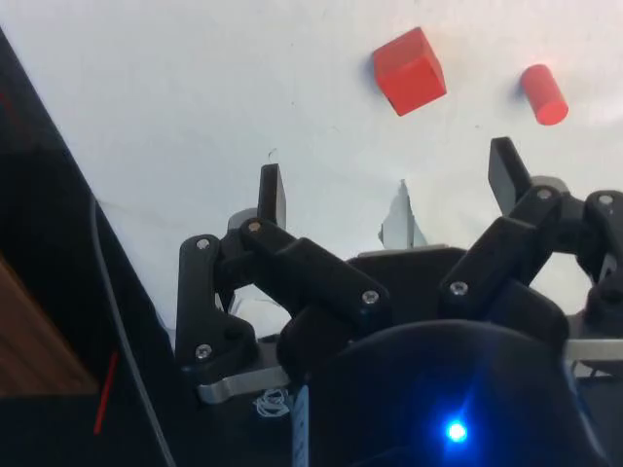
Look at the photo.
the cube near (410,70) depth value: 52.5 centimetres
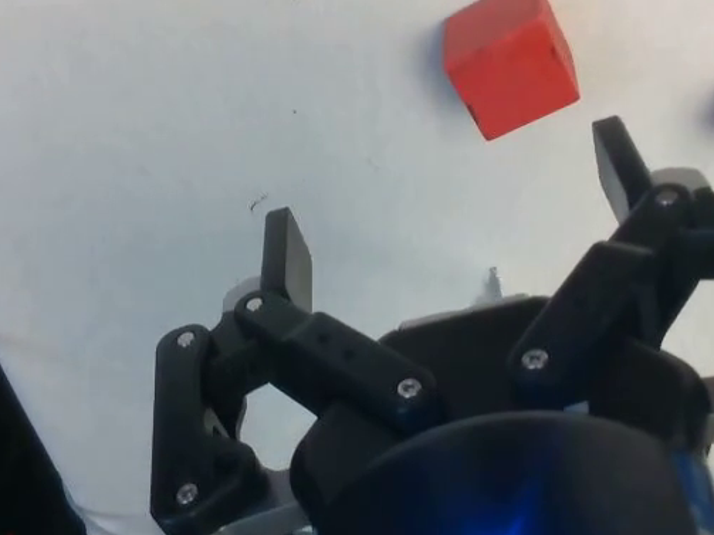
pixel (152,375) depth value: 65.5 centimetres
